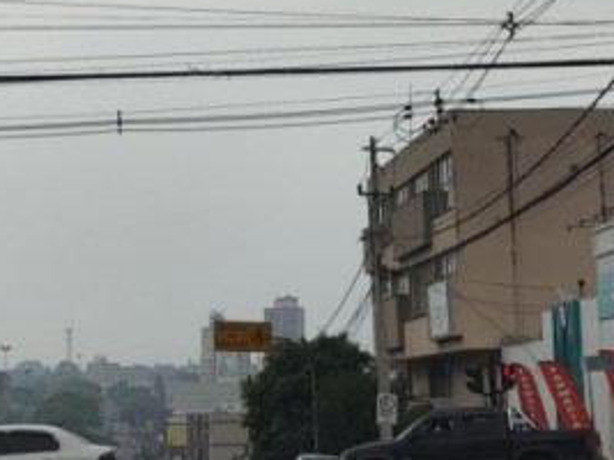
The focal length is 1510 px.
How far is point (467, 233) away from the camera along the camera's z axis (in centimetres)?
5522

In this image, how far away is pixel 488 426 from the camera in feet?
92.4

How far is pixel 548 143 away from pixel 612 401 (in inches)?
720

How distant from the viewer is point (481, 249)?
180 ft

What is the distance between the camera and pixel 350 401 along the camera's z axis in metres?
71.2

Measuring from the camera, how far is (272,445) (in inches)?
2961

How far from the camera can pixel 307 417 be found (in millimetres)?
73505

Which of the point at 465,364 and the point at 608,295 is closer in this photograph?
the point at 608,295

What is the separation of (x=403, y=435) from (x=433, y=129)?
88.9 feet

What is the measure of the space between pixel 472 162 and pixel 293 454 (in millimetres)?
23430

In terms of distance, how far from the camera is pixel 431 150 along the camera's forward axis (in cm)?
5894

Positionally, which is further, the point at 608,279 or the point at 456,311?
the point at 456,311

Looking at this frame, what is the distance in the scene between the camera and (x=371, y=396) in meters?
71.7

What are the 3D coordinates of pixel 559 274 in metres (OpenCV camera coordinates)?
(9.03, 1.58, 55.38)

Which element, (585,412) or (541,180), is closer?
(585,412)

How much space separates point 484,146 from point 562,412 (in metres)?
17.6

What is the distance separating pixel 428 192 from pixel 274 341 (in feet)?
70.9

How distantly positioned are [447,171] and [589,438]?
29.6 meters

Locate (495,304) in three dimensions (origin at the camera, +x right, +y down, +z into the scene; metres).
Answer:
(6.65, 2.62, 54.65)

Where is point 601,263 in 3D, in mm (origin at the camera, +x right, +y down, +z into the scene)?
(7985, 882, 42160)

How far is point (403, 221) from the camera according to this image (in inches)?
2426
